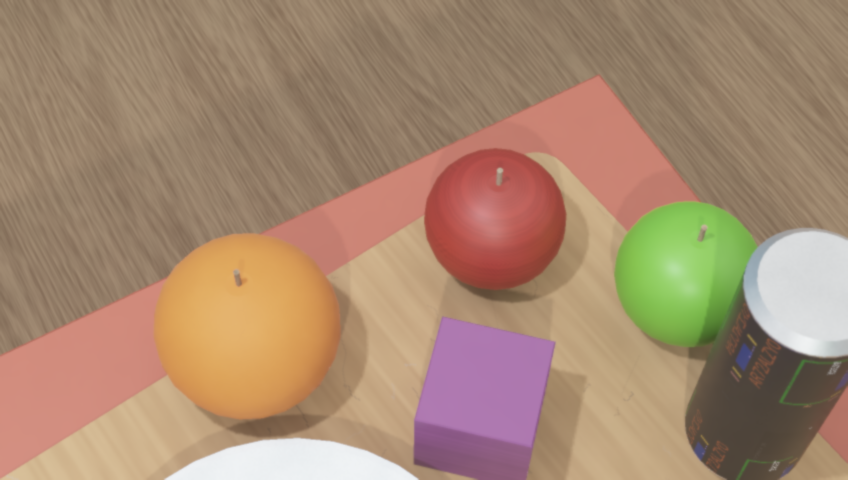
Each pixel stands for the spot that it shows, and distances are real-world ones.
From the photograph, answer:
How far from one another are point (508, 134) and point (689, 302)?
5.97 inches

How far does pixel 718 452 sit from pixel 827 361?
0.10 m

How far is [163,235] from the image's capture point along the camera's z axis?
4.768ft

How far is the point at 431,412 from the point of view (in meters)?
0.56

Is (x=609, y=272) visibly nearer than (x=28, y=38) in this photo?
Yes

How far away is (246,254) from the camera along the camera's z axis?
574mm

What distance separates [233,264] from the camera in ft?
1.87

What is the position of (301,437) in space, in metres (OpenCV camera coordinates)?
(-0.054, 0.087, 0.609)

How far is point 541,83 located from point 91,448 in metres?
1.03

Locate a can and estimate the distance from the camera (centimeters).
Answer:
(774,359), 50.1 centimeters

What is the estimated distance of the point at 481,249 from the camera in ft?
1.98

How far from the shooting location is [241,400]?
1.867 feet

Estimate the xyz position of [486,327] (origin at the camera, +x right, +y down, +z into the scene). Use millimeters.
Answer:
(26, 37, 583)

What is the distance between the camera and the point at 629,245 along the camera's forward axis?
1.996 ft

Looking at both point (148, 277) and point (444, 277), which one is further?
point (148, 277)

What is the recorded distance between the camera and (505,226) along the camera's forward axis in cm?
60.2

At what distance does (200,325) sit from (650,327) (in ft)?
0.64

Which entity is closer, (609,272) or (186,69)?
(609,272)
